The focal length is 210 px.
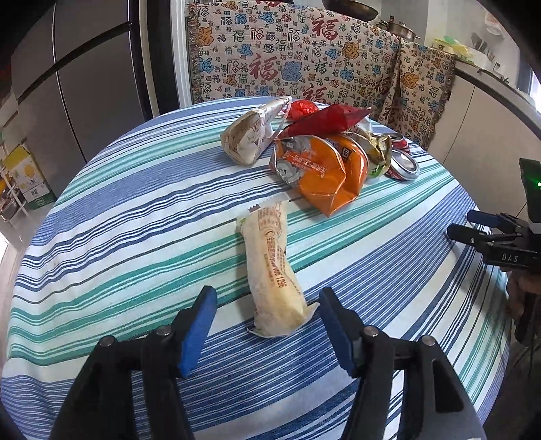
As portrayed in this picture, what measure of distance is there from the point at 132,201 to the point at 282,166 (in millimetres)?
144

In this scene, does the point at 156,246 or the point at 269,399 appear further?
the point at 156,246

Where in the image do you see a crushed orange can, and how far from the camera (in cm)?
(321, 173), 15.7 cm

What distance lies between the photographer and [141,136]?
0.254 m

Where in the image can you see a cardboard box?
(27,176)

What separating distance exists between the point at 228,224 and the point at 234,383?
0.108 m

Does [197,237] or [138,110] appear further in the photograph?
[138,110]

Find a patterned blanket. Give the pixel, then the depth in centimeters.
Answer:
[304, 58], 59.2 centimeters

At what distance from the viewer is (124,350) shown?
0.060 meters

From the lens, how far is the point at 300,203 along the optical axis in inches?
6.83

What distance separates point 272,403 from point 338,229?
13.2 centimetres

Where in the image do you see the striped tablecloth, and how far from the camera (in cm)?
[135,220], 15.0 cm

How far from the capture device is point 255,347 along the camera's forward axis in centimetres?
10.0

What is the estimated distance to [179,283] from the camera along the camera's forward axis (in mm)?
120

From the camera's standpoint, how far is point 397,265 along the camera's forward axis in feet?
0.460

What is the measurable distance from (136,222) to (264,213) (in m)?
0.110

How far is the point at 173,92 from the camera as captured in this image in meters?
0.576

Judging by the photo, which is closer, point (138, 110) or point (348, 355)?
point (348, 355)

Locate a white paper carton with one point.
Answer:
(250,135)

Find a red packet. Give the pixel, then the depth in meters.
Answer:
(331, 118), 0.162 meters

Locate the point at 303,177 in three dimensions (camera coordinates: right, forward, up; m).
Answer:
(0.030, 0.165, 0.046)

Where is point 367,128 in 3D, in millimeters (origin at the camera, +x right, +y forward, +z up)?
(109, 185, 112)

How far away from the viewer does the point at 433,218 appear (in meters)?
0.179
